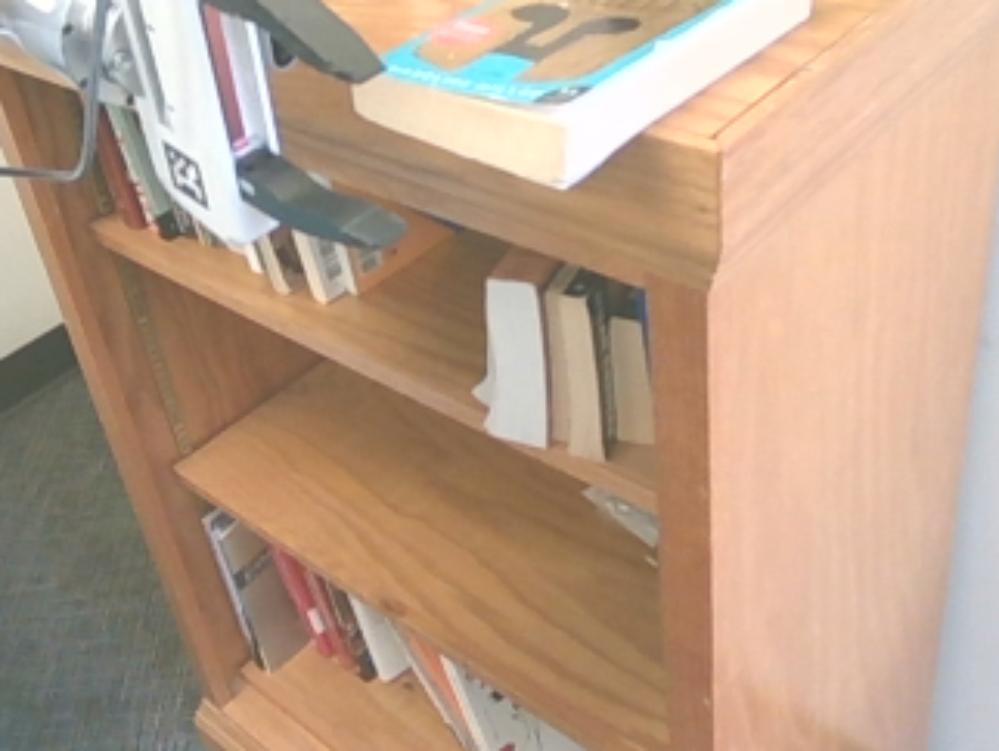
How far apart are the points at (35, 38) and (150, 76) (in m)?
0.061
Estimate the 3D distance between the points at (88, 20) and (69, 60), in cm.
2.1
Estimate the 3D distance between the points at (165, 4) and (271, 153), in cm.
8.9
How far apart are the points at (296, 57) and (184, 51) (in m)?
0.078
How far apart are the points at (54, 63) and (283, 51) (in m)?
0.162
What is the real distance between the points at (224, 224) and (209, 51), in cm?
9.9
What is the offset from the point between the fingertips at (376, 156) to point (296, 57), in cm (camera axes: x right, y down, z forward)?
-3.2, -3.8, -1.8
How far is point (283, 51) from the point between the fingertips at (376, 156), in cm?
5.8
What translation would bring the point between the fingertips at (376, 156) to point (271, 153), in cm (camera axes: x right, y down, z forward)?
-5.3, -0.9, 7.6
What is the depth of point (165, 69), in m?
0.566
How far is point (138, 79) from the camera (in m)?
0.592
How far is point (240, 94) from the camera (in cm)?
57.4
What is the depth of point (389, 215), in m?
0.537
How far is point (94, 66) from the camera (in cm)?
59.1
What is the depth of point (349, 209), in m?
0.543
